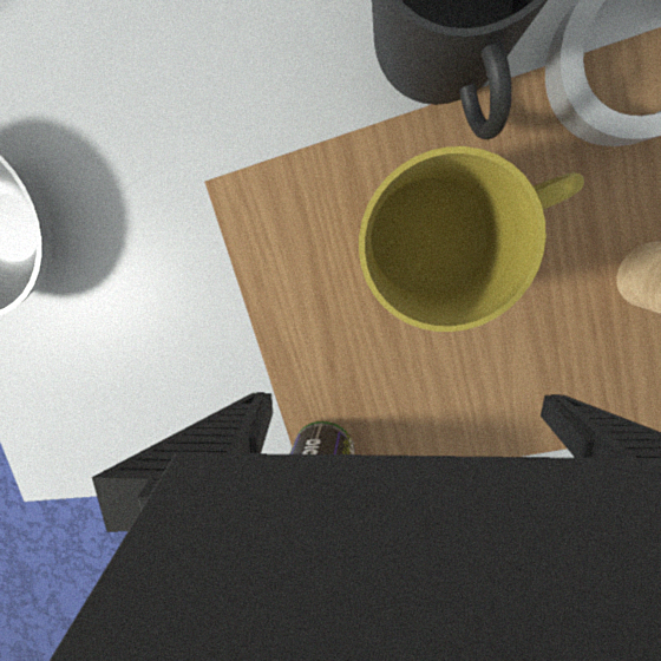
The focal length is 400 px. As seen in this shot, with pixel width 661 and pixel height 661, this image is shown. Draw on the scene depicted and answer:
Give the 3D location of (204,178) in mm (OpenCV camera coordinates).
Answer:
(-98, -118, 311)

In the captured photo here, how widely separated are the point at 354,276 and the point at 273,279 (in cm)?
6.6

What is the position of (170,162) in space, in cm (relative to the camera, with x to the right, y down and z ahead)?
(-12.4, -13.1, 31.1)

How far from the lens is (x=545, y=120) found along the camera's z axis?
0.271 m

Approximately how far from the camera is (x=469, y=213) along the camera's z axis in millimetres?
288

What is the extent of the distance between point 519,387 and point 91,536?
1469 millimetres

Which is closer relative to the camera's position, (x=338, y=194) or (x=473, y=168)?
(x=473, y=168)

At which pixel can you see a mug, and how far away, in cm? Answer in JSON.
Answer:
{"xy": [456, 236], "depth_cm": 29.3}

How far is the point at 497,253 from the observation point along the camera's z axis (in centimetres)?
25.7

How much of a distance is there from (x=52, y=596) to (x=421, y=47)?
1.875 m

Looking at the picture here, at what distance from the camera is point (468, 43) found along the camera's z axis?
7.22 inches

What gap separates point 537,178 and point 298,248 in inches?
7.04

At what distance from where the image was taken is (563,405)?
4.91 inches

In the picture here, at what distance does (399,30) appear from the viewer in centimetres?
19.4

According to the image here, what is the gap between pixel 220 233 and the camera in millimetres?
320

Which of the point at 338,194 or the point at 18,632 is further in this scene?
the point at 18,632

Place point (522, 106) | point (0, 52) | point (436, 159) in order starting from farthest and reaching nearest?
point (0, 52)
point (522, 106)
point (436, 159)

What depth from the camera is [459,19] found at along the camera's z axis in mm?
259
